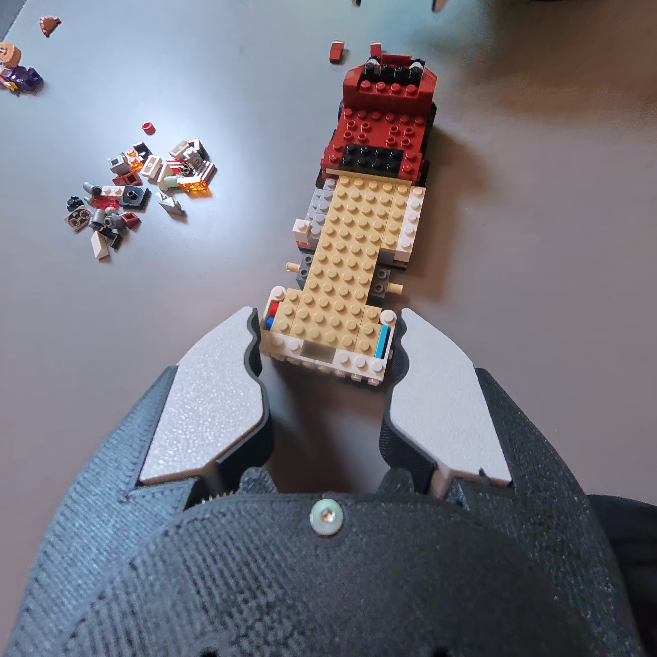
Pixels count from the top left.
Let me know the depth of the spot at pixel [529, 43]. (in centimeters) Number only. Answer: 19
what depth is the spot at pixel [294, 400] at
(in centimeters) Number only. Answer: 14
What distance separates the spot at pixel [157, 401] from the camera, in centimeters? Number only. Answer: 8
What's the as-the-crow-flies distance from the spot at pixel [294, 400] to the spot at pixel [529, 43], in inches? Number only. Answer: 11
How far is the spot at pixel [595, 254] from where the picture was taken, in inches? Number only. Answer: 6
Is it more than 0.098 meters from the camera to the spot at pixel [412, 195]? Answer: yes
